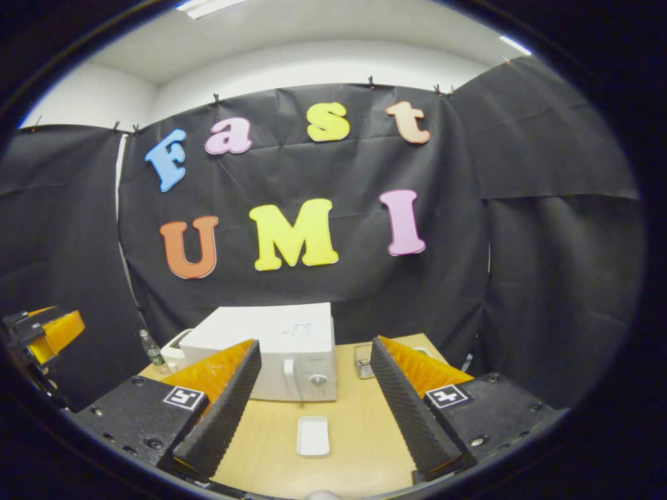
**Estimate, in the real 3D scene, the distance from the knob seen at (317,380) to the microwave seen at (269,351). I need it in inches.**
5.9 inches

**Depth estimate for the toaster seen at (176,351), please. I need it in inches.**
20.3 inches

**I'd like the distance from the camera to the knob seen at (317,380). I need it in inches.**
18.3 inches

